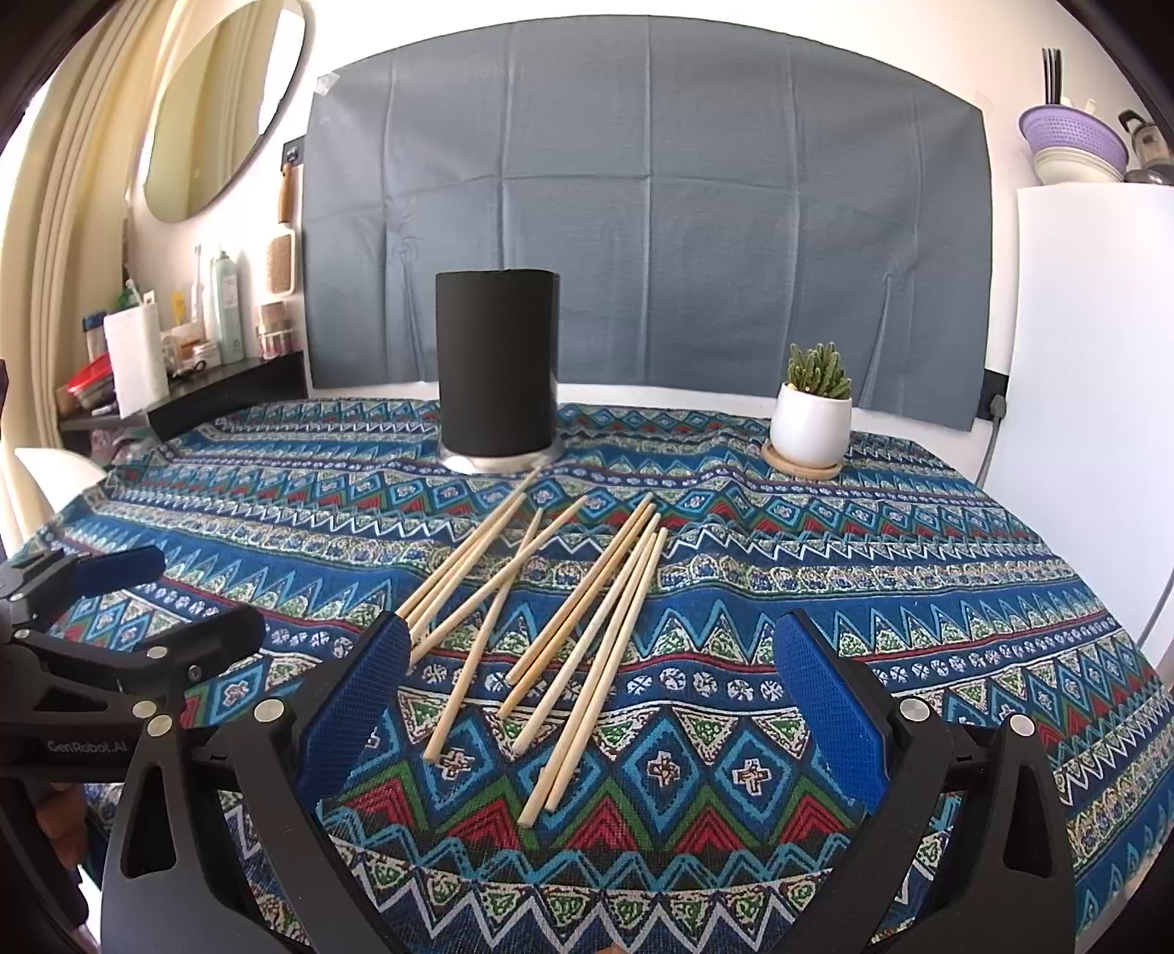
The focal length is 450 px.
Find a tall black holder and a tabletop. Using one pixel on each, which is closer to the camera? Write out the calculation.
Tall black holder: pixel (497, 368), depth ≈ 34.0 cm
Tabletop: pixel (918, 588), depth ≈ 22.6 cm
Comparison: 22.6 < 34.0
Answer: tabletop
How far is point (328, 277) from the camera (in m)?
0.612
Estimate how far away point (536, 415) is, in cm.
37.1
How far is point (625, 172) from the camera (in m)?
0.505
